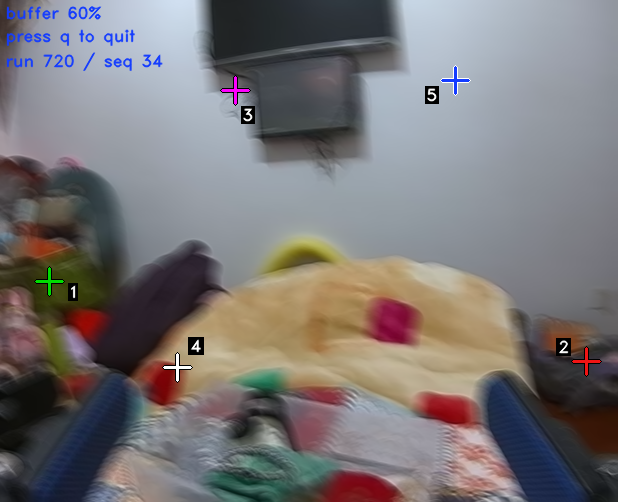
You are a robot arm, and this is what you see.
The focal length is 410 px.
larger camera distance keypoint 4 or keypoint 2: Keypoint 2.
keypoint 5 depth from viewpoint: 5 ft.
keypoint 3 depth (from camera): 5 ft.
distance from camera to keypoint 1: 5 ft.
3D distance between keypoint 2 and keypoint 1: 7 ft.
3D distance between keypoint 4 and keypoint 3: 4 ft.
